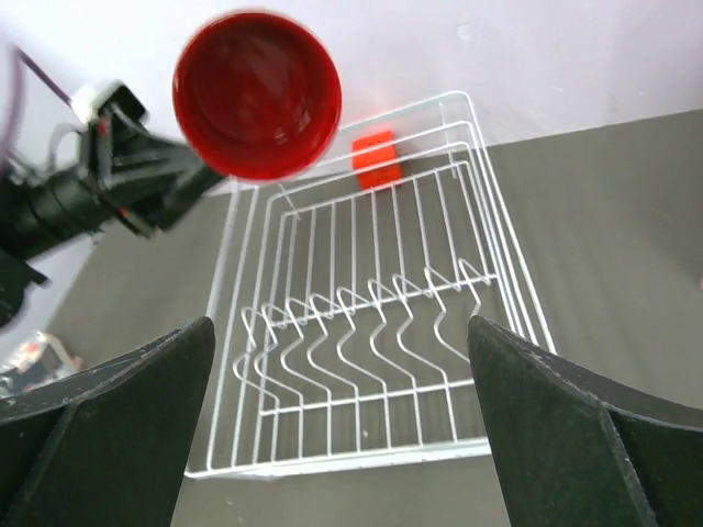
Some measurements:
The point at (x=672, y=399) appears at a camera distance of 35.4 cm.
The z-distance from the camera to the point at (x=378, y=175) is 60.6 cm.
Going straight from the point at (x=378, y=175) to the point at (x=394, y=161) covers 3.2 cm.
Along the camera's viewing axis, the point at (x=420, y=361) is 45.0 cm out.
